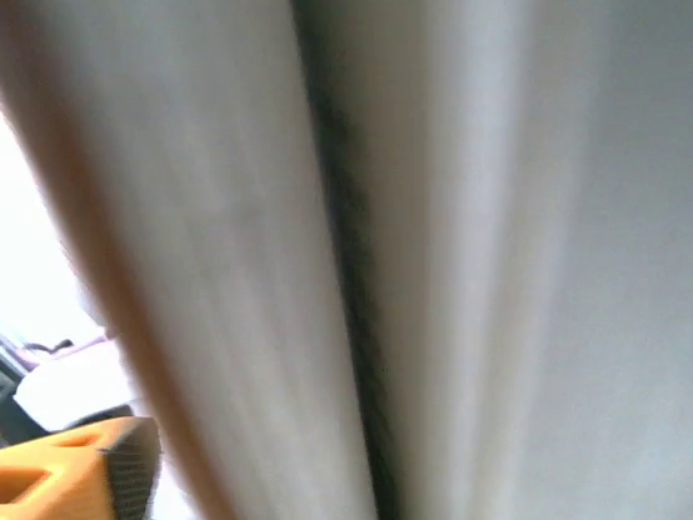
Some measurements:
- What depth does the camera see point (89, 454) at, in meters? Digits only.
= 0.072
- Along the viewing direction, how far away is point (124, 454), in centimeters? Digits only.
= 8.0
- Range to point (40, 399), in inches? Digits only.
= 15.9
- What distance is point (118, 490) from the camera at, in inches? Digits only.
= 3.1
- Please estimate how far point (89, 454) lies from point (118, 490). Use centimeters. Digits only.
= 1.0
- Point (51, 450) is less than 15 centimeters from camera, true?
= Yep
